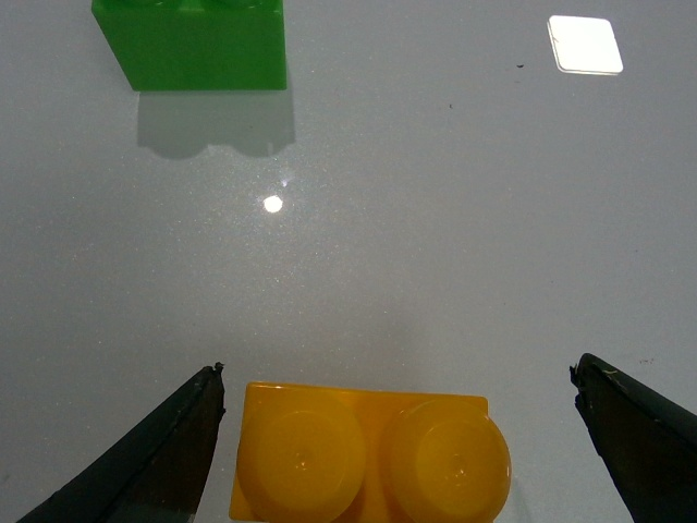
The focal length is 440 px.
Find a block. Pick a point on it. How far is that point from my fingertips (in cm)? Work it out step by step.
Where the fingertips would meet: pixel (386, 359), depth ≈ 10.2 cm
Block: pixel (328, 454), depth ≈ 8.8 cm
Forward = object depth − fingertip depth = 8.8 − 10.2 = -1.4 cm
Right of the fingertips ≈ -1.3 cm
Down from the fingertips ≈ 1.7 cm
Total distance = √(forward² + right² + down²) = √((-1.4)² + (-1.3)² + 1.7²) = 2.6 cm
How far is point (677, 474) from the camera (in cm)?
7.3
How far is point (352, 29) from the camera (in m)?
0.21
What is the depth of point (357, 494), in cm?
9.6
